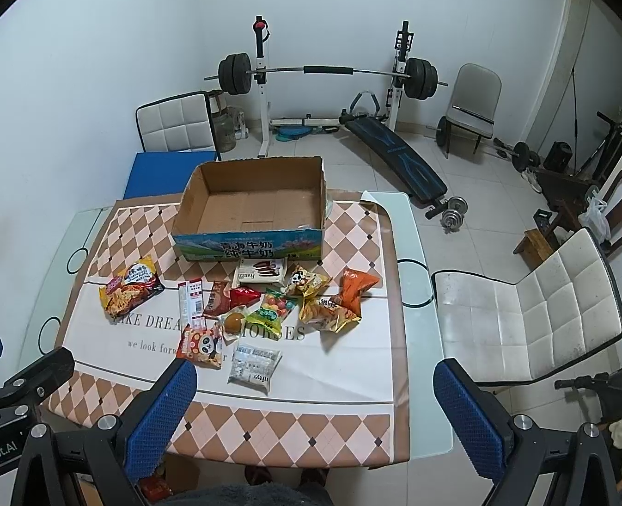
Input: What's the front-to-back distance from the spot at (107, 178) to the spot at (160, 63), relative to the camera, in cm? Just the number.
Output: 21
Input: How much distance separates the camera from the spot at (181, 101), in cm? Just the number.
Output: 118
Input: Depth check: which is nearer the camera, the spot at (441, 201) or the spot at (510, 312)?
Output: spot at (510, 312)
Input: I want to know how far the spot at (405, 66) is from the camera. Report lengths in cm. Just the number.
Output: 173
